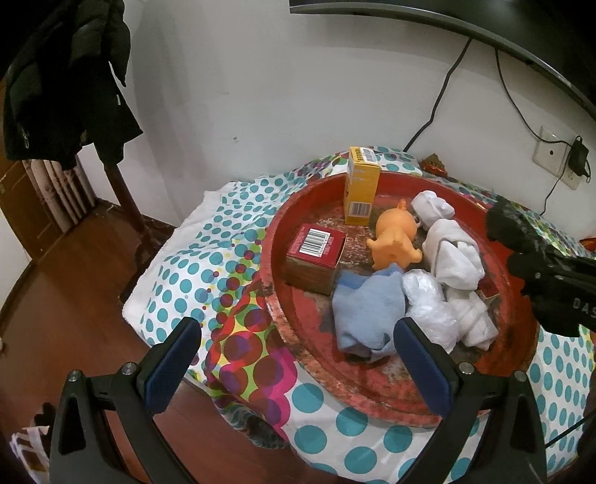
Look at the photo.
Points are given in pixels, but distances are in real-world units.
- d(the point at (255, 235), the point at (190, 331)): 0.328 metres
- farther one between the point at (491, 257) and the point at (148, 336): The point at (148, 336)
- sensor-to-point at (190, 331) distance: 0.091 metres
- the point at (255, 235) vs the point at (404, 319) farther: The point at (255, 235)
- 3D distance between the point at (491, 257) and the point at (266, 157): 0.563 metres
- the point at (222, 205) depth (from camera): 0.588 metres
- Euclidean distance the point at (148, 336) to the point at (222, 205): 0.384 metres
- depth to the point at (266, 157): 0.582 metres
